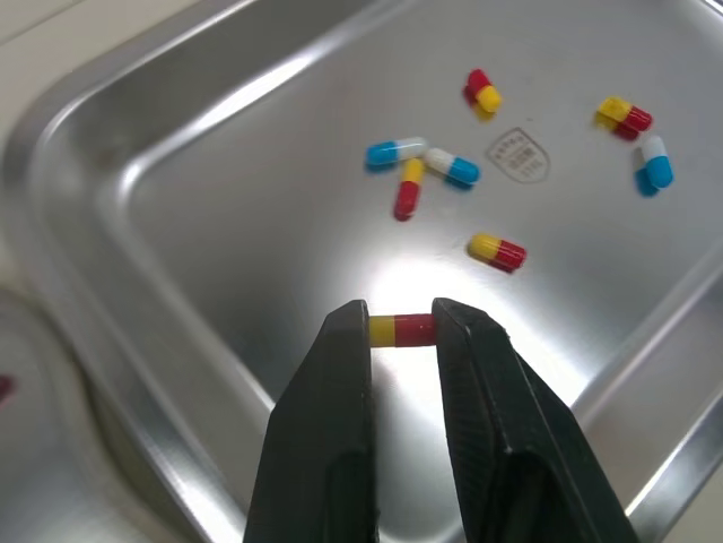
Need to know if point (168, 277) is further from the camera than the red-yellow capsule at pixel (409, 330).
Yes
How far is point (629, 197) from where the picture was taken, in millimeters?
164
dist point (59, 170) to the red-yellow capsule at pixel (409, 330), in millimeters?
131
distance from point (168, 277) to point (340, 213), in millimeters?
60
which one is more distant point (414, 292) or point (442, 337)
point (414, 292)
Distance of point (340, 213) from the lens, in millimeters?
155
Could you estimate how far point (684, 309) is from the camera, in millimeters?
151
